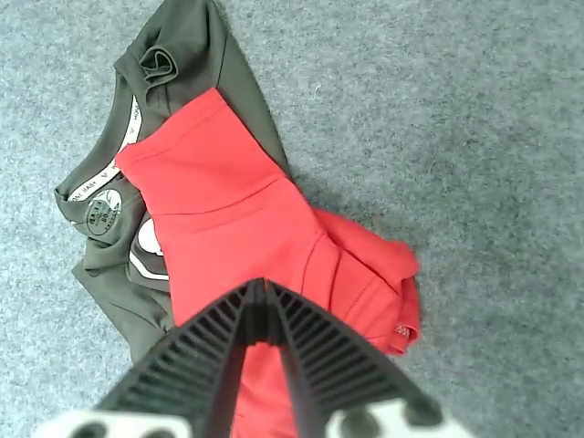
Is the dark shirt at (183, 64) in excess of 10 cm from the lens? Format: JSON
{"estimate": true}
Which is nearer to the camera, would you say: the point at (79, 318) or the point at (371, 267)? Format: JSON
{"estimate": "point at (371, 267)"}
Find the distance between the point at (76, 159) and the camera. Report lengths in centimetres. Round it. Format: JSON
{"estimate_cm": 34}
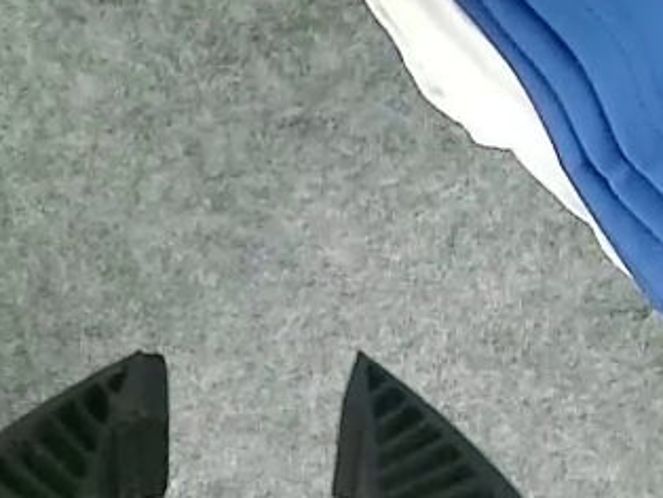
Is the point at (636, 193) in excess of 40 cm from the lens? Format: JSON
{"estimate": false}
Which is nearer to the camera, would you say: the white shirt at (465, 72) or the point at (581, 418)? Format: JSON
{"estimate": "white shirt at (465, 72)"}
Find the distance between the point at (480, 342) and the camera. Report lengths in centimetres. Round it. Format: JSON
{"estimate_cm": 29}
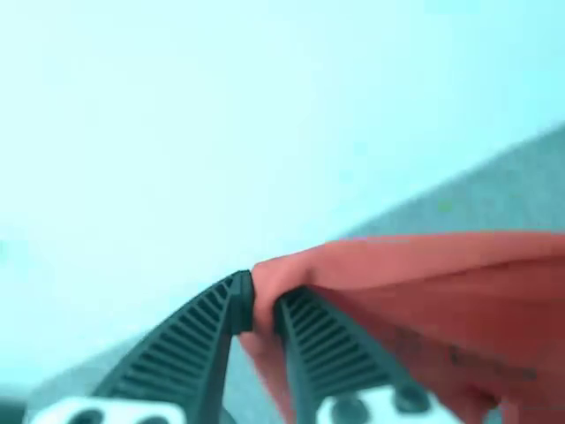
Is the point at (88, 103) in excess of 30 cm from the lens? Format: JSON
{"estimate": true}
Which is nearer to the camera, would you say: the point at (177, 68) or the red shirt at (424, 283)? Format: JSON
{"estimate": "red shirt at (424, 283)"}
Find the distance between the point at (188, 396) and the camera. Report lengths in centimetres. Round it. Format: JSON
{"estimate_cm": 8}
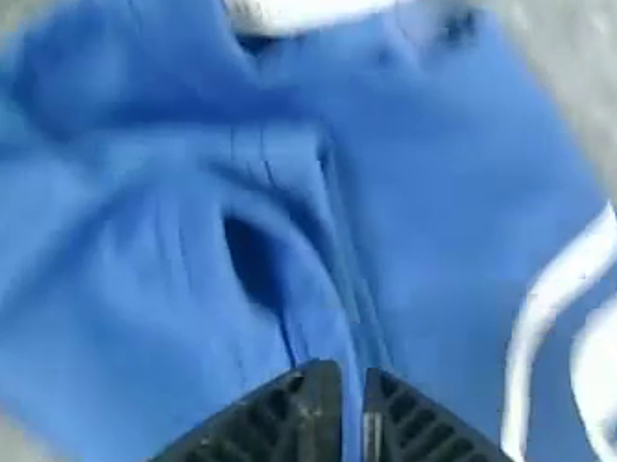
Is the blue shirt at (120, 231) in excess of 10 cm from the lens? Format: JSON
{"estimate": true}
Find the distance between the point at (141, 331) and the camera. Report lengths in centimetres. Round it. Format: JSON
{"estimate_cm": 16}
